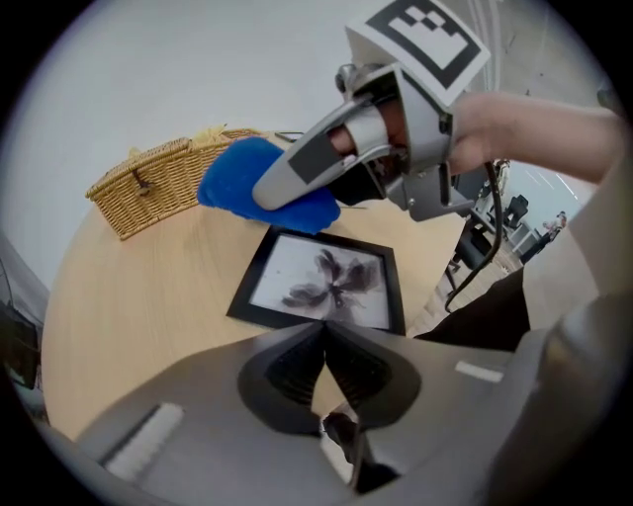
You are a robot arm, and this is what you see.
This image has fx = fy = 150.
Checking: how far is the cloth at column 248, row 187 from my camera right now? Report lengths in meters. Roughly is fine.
It's roughly 0.12 m from the lens.
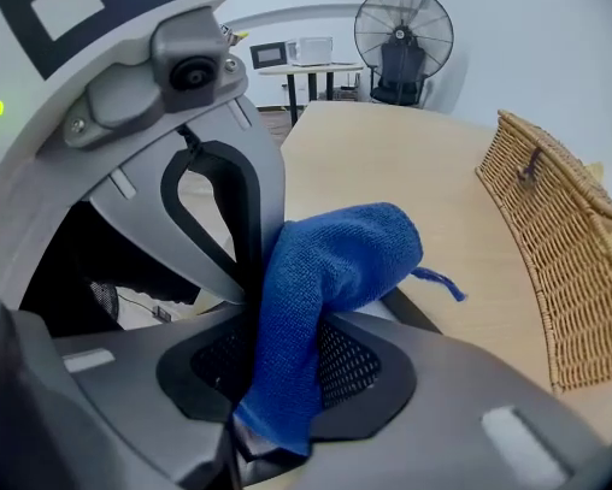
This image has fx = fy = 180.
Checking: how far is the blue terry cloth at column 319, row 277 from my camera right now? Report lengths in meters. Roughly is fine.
It's roughly 0.10 m from the lens.
